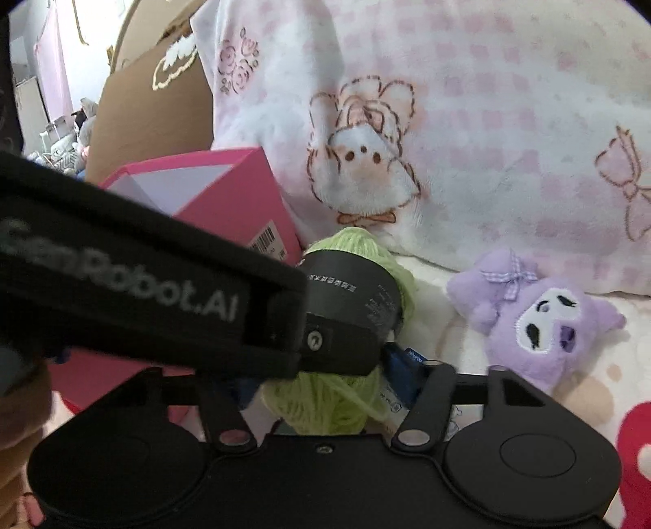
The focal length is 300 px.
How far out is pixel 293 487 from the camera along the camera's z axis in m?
0.044

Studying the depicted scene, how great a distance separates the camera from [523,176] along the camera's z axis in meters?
0.156

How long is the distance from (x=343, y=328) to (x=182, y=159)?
0.808 feet

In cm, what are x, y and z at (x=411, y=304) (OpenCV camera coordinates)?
(4.3, 1.1, 14.6)

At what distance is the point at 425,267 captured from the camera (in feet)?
0.713

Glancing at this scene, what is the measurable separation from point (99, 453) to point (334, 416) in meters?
0.096

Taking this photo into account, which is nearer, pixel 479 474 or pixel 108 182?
pixel 479 474

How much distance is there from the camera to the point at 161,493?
3.7 centimetres

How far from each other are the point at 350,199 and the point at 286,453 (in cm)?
20.2

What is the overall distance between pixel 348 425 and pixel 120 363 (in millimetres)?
128

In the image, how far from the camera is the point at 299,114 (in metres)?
0.225

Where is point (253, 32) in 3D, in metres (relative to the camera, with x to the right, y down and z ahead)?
(-0.071, -0.252, 0.223)

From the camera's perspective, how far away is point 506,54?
0.449ft

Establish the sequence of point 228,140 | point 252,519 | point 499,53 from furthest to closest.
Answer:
point 228,140 → point 499,53 → point 252,519

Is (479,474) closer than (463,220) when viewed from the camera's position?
Yes

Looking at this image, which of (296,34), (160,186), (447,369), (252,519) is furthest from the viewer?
(160,186)

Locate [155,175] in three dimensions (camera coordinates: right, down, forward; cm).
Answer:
(-19.5, -12.4, 29.7)

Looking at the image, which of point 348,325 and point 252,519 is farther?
point 348,325

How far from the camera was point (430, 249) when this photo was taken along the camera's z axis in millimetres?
210

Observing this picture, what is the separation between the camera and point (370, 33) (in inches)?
7.22

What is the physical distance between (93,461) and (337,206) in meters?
0.226

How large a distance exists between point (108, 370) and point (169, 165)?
22.2 centimetres

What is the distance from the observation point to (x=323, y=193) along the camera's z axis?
0.762ft
